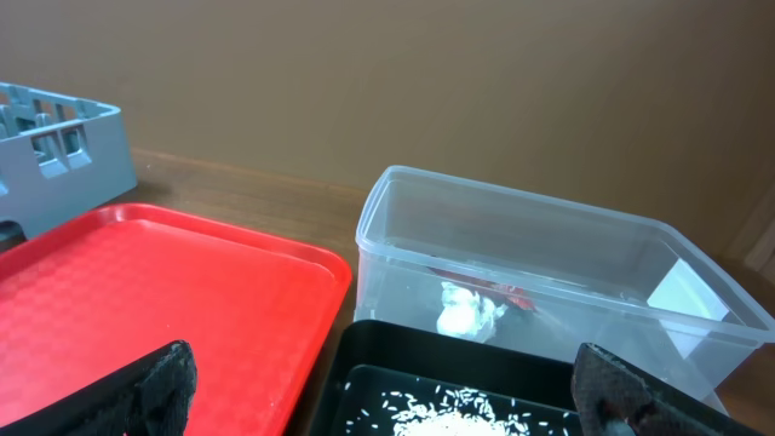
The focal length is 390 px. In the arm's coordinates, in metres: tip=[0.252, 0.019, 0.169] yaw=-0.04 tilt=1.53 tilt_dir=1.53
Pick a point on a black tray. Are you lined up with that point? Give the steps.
Black tray: pixel (394, 359)
Going straight down, the gripper lands: below the image
Gap right in the image: about 0.035 m
Gap up in the image: about 0.162 m
Image right, in the arm's axes = (cos(yaw), sin(yaw)) = (cos(-0.04), sin(-0.04)) = (0.999, -0.040)
Image up, in the arm's axes = (-sin(yaw), cos(yaw)) = (0.040, 0.999)
Move = gap right * image right + gap up * image up = 0.035 * (0.999, -0.040) + 0.162 * (0.040, 0.999) = (0.041, 0.160) m
Goal = tip + move = (0.252, 0.019) + (0.041, 0.160) = (0.293, 0.179) m
Distance to move = sqrt(0.041^2 + 0.160^2) = 0.165 m
Lined up (within 0.02 m)? 0.165 >= 0.02, so no
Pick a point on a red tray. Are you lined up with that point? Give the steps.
Red tray: pixel (147, 276)
Going straight down, the gripper lands: below the image
Gap right in the image: about -0.201 m
Gap up in the image: about 0.234 m
Image right, in the arm's axes = (cos(yaw), sin(yaw)) = (cos(-0.04), sin(-0.04)) = (0.999, -0.040)
Image up, in the arm's axes = (-sin(yaw), cos(yaw)) = (0.040, 0.999)
Move = gap right * image right + gap up * image up = -0.201 * (0.999, -0.040) + 0.234 * (0.040, 0.999) = (-0.191, 0.242) m
Goal = tip + move = (0.252, 0.019) + (-0.191, 0.242) = (0.061, 0.261) m
Distance to move = sqrt((-0.191)^2 + 0.242^2) = 0.308 m
Lined up (within 0.02 m)? 0.308 >= 0.02, so no
